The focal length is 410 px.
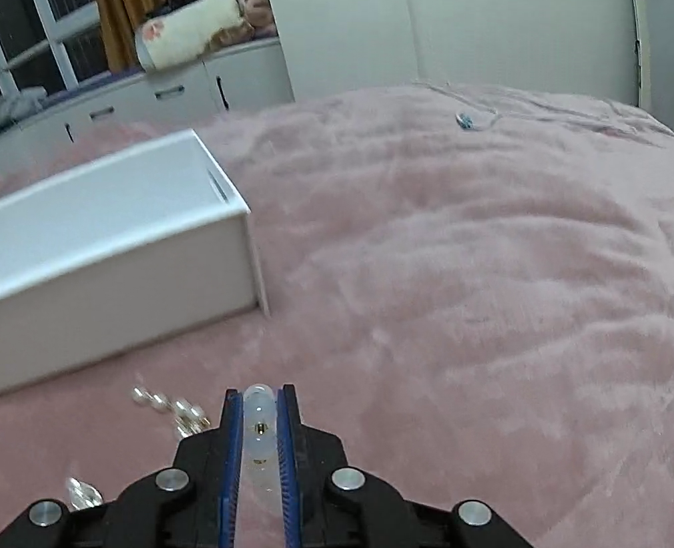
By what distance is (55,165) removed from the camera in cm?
53.7

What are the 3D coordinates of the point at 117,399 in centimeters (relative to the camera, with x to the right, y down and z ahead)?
(-15.4, 9.0, 25.2)

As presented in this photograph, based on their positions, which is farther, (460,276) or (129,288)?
(460,276)

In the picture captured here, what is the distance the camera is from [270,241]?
0.374 m

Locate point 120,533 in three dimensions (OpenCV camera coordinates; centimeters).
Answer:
(-3.5, 4.5, 5.3)

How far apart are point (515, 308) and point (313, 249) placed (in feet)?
0.584

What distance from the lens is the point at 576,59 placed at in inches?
40.82

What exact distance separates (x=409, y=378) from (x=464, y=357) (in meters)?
0.038

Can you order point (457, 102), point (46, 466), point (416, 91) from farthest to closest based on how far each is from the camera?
point (416, 91) → point (457, 102) → point (46, 466)

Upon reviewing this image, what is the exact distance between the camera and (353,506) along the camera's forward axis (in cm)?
7.2

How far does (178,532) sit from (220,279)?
23.7 centimetres

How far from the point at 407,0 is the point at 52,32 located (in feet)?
6.866

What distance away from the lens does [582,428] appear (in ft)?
0.639

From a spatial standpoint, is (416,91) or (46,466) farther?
(416,91)

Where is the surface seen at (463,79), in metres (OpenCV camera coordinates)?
(0.409, -0.590, 1.122)

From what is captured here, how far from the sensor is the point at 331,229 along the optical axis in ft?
1.233

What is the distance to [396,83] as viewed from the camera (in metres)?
1.132

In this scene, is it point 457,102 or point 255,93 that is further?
point 255,93

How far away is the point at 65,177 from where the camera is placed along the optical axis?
1.064 feet

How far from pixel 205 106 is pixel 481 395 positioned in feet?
5.198

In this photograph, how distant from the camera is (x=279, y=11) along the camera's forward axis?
98.2cm

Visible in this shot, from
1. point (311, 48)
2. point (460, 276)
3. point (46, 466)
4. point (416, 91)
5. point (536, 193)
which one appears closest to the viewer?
point (46, 466)

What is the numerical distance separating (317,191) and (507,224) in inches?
7.71
